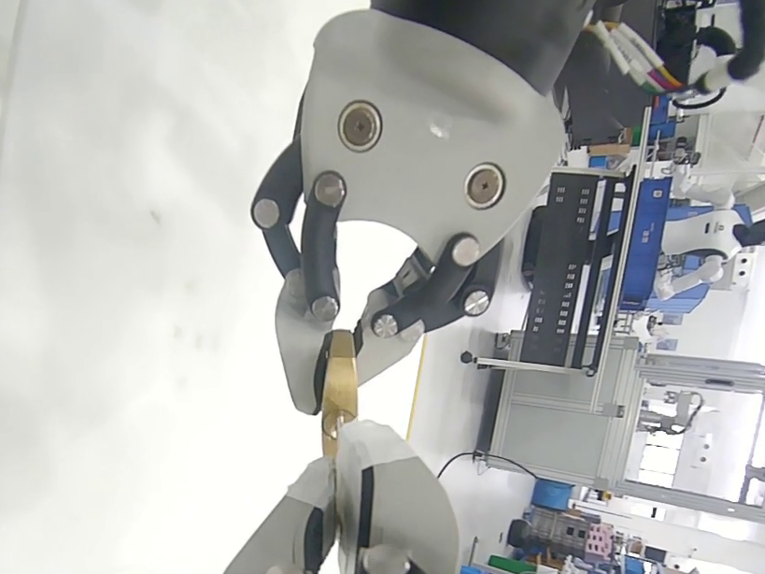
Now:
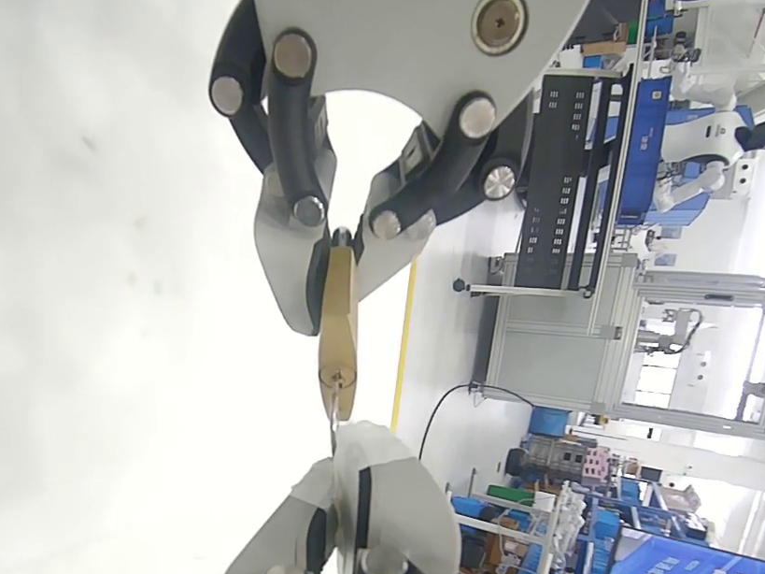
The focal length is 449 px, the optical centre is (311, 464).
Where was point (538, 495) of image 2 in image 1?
[540, 568]
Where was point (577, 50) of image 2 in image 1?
[584, 150]
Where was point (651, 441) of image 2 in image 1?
[655, 521]
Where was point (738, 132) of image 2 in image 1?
[736, 229]
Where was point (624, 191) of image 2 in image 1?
[626, 279]
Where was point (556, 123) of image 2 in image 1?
[562, 216]
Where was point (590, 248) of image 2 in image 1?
[593, 330]
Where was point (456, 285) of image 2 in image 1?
[463, 357]
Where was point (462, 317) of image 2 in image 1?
[469, 387]
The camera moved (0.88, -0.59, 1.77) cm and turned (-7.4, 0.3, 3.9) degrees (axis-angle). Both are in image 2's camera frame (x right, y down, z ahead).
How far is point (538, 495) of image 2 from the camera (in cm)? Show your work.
In image 1: (540, 568)
Lens distortion: small
Without the rotation = (540, 568) rotated by (7.4, -0.3, -3.9) degrees = (537, 493)
Parallax in y = 493 - 495 = -2 px, too small to triangulate
Estimated depth: about 423.5 cm
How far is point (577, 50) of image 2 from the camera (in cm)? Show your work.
In image 1: (584, 150)
Lens distortion: too large to triangulate
Estimated depth: about 402.5 cm
